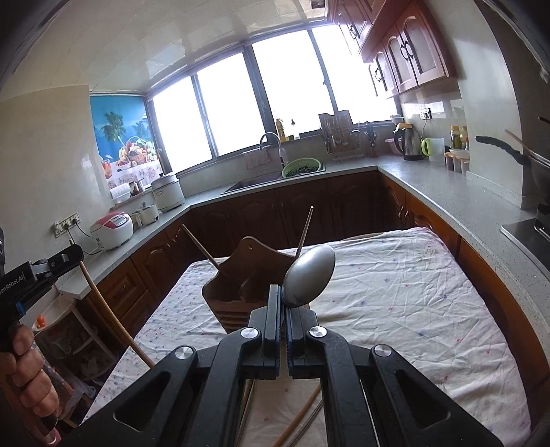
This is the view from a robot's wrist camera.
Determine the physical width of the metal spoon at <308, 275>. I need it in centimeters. About 2.1 cm
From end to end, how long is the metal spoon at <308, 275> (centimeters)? About 3.7 cm
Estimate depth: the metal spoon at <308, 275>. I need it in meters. About 0.098 m
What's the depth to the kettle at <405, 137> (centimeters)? About 112.4 cm
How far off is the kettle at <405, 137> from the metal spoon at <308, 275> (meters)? About 1.486 m
